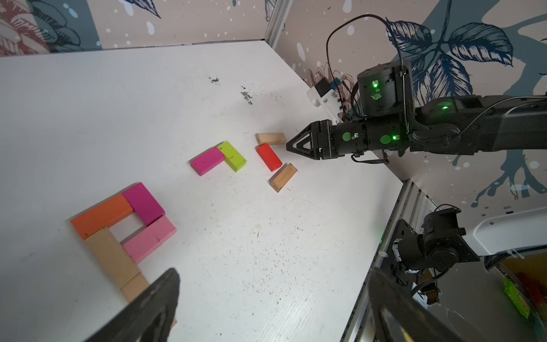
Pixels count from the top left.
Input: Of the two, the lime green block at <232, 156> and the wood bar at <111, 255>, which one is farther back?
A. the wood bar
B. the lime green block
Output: B
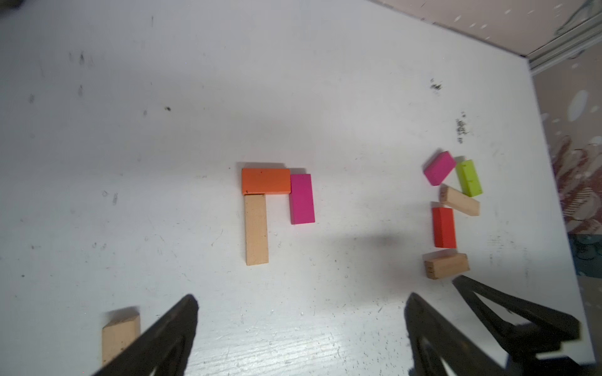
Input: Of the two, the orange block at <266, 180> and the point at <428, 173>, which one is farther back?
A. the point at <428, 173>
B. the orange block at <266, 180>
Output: A
